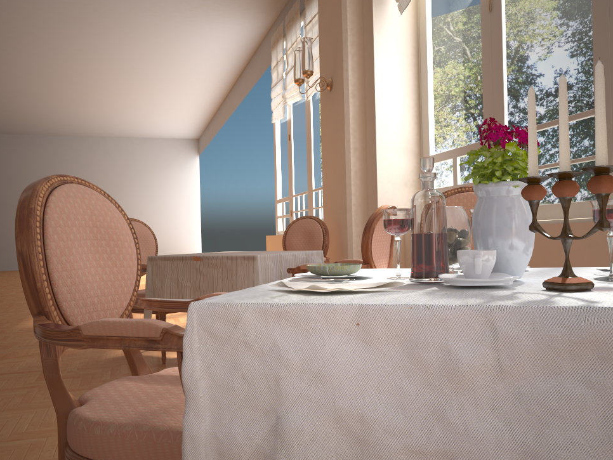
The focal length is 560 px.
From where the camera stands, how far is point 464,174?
141 inches

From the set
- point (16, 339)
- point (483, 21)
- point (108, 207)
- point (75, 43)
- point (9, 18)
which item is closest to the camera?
point (108, 207)

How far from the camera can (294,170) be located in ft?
23.9

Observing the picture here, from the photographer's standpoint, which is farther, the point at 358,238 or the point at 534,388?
the point at 358,238

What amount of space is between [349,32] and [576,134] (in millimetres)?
2004

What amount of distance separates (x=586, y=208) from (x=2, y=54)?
32.6 feet

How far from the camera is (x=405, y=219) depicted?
1.06 m

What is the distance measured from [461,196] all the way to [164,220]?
16.5 meters

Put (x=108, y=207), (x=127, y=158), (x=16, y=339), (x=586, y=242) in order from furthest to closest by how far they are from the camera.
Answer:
(x=127, y=158) > (x=16, y=339) > (x=586, y=242) > (x=108, y=207)

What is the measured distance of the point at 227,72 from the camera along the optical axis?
1092 cm

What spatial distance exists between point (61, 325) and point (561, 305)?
2.93 ft

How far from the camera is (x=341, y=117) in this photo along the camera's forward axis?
421 cm

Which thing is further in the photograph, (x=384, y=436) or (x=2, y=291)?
(x=2, y=291)

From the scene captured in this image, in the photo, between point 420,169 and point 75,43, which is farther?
point 75,43

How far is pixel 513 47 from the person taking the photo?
10.2 feet

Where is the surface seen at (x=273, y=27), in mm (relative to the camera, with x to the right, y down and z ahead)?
(-504, -3059, 8541)

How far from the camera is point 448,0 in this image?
3.72 metres

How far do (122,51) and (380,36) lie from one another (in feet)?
22.5

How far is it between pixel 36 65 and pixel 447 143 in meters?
9.02

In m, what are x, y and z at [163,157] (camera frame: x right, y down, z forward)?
(-4.52, -2.28, 17.75)

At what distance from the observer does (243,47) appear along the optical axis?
954 cm

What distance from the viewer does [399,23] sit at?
405 cm

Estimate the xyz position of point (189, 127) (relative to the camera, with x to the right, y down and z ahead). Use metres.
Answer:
(-3.38, -2.95, 16.24)
